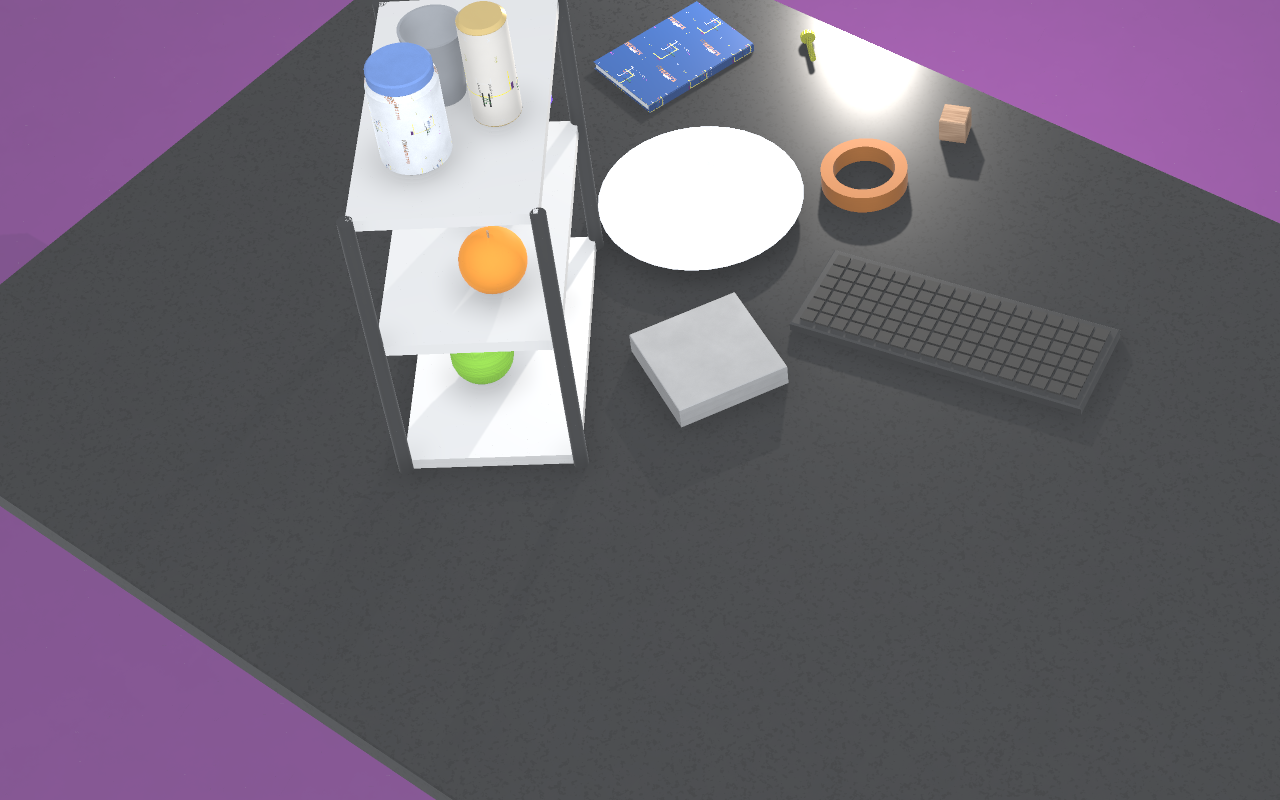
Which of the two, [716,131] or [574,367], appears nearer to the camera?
[574,367]

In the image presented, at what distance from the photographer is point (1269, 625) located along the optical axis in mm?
2747

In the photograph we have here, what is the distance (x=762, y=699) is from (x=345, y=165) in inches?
39.23

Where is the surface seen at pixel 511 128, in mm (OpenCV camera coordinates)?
(-135, -286, 2782)

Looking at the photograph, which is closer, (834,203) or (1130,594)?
(1130,594)

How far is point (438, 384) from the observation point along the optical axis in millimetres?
3067

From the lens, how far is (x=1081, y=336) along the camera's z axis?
3018mm

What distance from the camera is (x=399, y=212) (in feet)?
8.901

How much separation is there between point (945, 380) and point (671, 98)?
597 mm

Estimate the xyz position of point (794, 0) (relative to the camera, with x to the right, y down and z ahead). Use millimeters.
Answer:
(260, -673, 4450)

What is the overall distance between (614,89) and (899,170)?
413 millimetres

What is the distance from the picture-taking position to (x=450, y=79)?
109.65 inches

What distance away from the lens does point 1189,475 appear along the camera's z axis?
2.890m

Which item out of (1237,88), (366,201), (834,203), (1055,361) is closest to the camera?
(366,201)

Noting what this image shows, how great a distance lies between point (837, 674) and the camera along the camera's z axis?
2.759 metres

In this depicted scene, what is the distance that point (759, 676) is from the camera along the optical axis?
2.767m

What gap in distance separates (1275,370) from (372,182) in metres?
1.040
